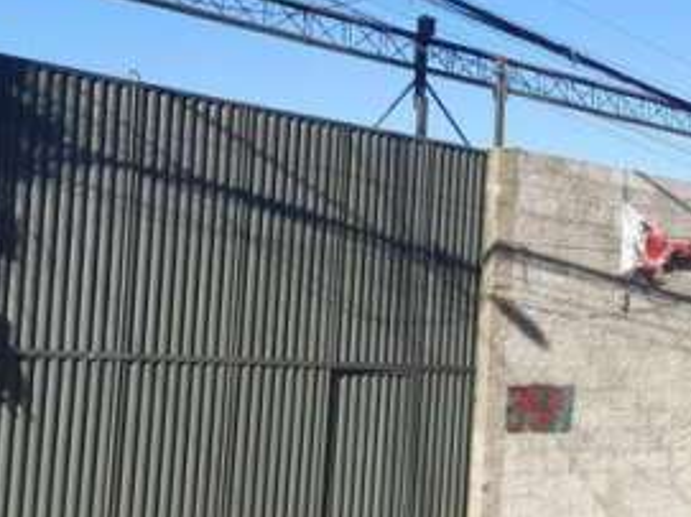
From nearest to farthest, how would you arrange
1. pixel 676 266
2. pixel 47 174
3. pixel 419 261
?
pixel 47 174 < pixel 419 261 < pixel 676 266

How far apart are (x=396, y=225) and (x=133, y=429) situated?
3613 millimetres

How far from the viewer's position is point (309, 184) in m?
14.5

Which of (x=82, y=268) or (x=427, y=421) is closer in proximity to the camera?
(x=82, y=268)

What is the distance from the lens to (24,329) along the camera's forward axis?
12.4 m

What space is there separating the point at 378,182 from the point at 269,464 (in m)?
2.94

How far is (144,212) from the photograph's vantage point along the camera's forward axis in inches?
517

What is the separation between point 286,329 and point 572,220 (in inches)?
164

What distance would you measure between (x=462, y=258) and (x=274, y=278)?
262cm

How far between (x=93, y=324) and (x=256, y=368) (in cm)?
180

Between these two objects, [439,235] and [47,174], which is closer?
[47,174]

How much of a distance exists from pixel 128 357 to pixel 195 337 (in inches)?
29.0

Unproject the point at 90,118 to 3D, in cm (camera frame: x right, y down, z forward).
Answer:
(-200, -110, 1277)

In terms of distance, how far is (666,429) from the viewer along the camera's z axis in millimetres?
18223

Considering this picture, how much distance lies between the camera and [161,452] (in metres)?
13.3

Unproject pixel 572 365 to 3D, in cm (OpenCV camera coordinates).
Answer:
(245, 116, 1703)

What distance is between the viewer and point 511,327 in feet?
53.5

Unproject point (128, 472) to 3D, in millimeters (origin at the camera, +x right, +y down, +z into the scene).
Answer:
(-1757, 1744, 13060)

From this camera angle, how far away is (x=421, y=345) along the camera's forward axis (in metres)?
15.6

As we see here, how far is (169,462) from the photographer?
43.9ft

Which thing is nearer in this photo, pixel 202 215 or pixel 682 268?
pixel 202 215

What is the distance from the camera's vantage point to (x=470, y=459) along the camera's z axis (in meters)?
16.2

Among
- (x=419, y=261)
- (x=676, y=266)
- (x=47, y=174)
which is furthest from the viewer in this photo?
(x=676, y=266)
